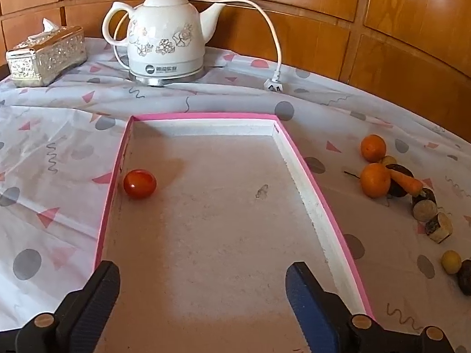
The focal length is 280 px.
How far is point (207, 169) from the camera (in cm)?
30.0
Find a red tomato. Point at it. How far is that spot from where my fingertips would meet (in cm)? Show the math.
Where the fingertips would meet: pixel (202, 262), depth: about 13.1 cm
Red tomato: pixel (140, 184), depth: about 25.1 cm
Ahead = object depth - fingertip depth = 25.1 - 13.1 = 12.0 cm
Right of the fingertips: about -5.7 cm
Down from the fingertips: about -4.1 cm
Straight-line distance = sqrt(ahead^2 + right^2 + down^2) = sqrt(12.0^2 + (-5.7)^2 + (-4.1)^2) = 13.9 cm
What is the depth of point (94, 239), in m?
0.228
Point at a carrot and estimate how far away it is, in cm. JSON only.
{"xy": [412, 186], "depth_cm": 26.4}
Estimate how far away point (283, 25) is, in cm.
46.9
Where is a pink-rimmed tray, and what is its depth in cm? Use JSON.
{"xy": [202, 322], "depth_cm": 18.0}
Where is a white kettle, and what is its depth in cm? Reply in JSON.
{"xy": [167, 34], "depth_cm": 41.3}
